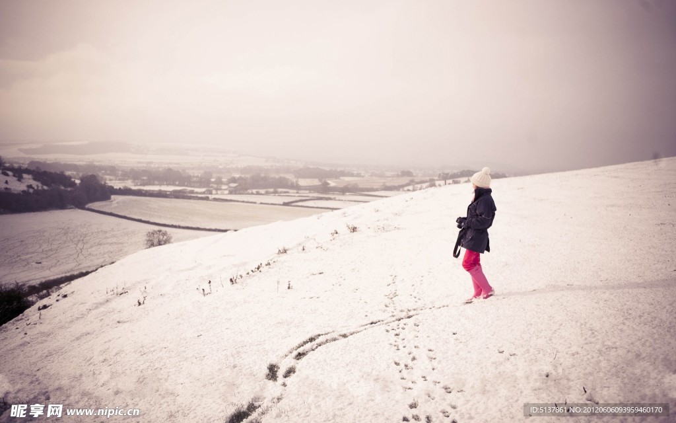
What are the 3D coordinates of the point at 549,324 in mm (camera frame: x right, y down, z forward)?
(3803, 2023, 4652)

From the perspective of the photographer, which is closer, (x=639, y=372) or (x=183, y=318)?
(x=639, y=372)

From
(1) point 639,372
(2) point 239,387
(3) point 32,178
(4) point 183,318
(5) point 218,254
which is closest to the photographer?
(1) point 639,372

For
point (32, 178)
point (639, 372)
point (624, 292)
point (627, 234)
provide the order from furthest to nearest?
point (32, 178) > point (627, 234) > point (624, 292) > point (639, 372)

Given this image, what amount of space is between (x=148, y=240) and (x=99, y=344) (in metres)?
34.2

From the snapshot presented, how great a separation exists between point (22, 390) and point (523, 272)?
11603 millimetres

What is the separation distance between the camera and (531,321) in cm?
480

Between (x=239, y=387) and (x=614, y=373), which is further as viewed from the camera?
(x=239, y=387)

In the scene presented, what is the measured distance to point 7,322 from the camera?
1051cm

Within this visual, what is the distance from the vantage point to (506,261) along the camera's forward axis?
7.96 m

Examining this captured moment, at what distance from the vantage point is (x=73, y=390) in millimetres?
4953

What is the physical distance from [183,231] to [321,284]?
39460 mm

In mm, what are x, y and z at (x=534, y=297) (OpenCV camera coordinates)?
(4304, 1873, 5672)

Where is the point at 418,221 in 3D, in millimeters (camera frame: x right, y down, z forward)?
(4211, 498, 13477)

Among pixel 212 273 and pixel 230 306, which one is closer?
pixel 230 306

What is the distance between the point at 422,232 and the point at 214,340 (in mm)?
8942

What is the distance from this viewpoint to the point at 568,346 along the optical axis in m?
4.09

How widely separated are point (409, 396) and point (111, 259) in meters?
37.6

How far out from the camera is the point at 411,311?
6086 mm

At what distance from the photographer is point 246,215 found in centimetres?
4909

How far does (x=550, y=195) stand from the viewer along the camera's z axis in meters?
15.3

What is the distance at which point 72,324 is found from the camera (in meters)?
8.09

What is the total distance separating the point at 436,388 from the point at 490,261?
17.6 feet
